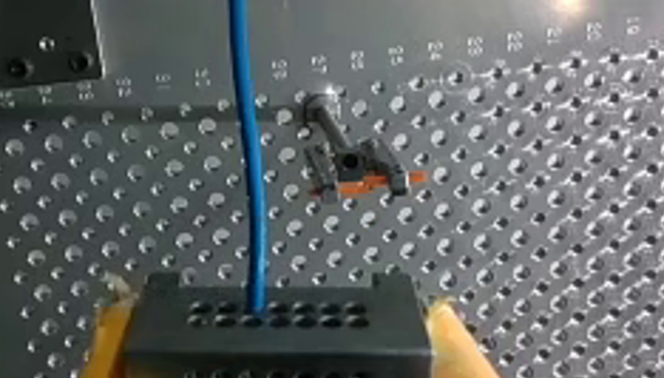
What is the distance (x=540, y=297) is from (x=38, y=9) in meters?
0.31

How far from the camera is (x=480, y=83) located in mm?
450

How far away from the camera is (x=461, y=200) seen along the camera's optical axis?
464 millimetres

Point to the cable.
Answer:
(245, 109)

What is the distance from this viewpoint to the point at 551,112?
458 millimetres

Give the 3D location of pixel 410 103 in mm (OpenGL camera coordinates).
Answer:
(40, 44, -448)

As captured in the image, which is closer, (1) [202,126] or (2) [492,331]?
(1) [202,126]

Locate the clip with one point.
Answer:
(356, 166)

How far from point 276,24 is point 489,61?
0.11 meters

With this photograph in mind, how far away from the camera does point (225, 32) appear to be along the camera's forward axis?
1.407ft

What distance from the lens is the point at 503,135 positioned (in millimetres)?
458

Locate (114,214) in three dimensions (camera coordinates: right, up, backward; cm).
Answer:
(-11.5, -1.3, -44.4)

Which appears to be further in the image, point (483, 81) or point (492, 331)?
point (492, 331)

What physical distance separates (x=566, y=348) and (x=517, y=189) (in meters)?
0.10

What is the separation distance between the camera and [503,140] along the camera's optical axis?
1.505ft

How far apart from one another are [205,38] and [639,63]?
22.3 cm

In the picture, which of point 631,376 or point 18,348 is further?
point 631,376

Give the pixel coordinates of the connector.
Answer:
(276, 331)

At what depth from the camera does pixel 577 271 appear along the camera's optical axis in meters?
0.48

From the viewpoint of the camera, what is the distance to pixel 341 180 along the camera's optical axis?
0.32 metres
